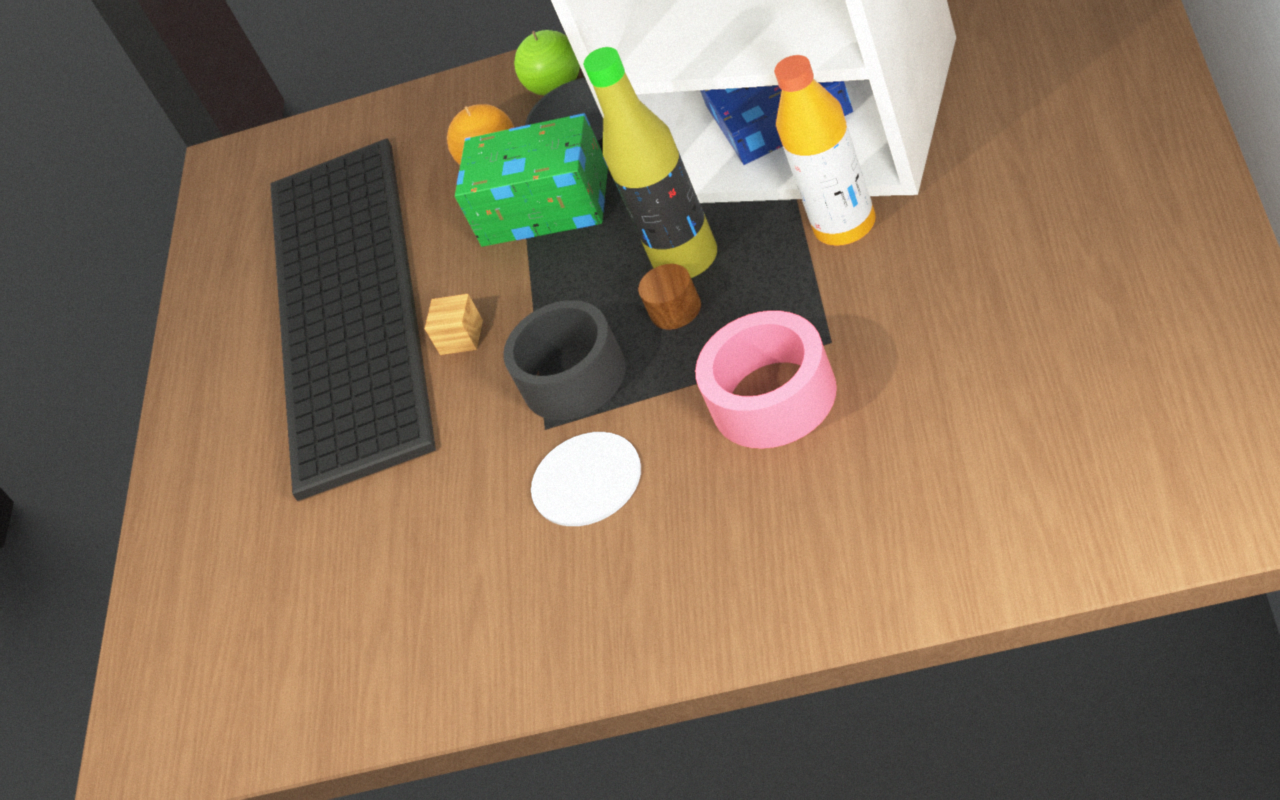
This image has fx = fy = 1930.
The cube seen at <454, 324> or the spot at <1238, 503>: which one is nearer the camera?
The spot at <1238, 503>.
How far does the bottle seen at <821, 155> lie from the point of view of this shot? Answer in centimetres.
159 centimeters.
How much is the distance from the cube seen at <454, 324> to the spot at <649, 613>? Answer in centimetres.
37 centimeters.
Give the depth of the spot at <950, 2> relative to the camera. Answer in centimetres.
183 centimeters.
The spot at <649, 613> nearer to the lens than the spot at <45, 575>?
Yes.
